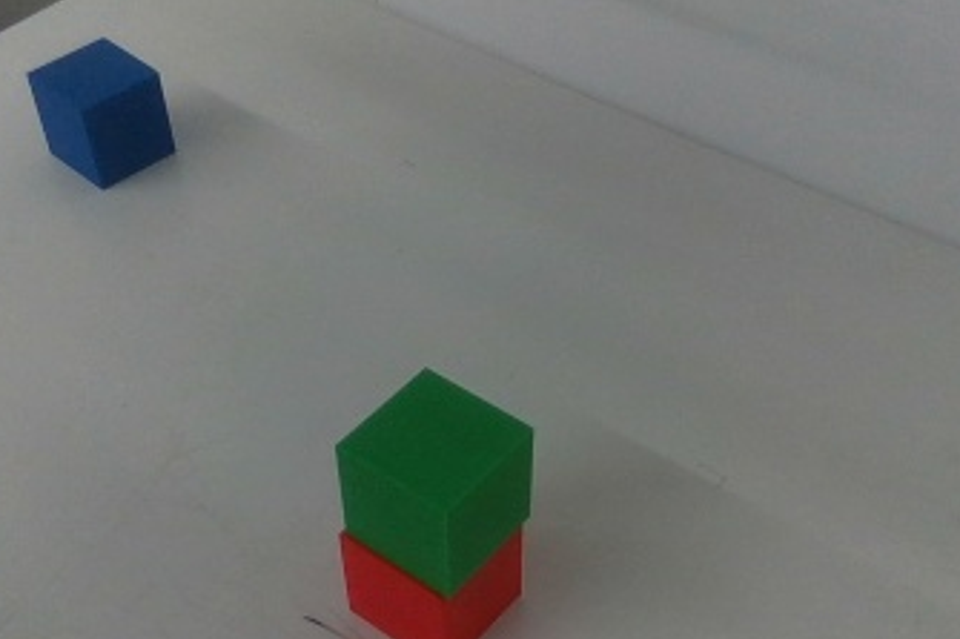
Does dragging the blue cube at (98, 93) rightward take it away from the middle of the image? No.
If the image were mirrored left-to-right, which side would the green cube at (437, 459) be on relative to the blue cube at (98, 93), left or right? Left.
